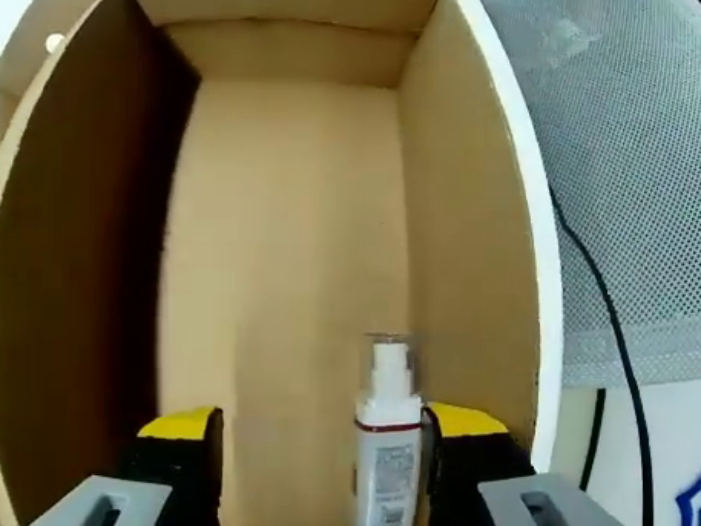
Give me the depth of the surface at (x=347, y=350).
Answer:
About 150 millimetres.
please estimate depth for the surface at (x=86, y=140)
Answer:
About 87 millimetres.
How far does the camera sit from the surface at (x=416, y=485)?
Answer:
About 116 millimetres.
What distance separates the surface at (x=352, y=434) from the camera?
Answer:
About 142 millimetres.
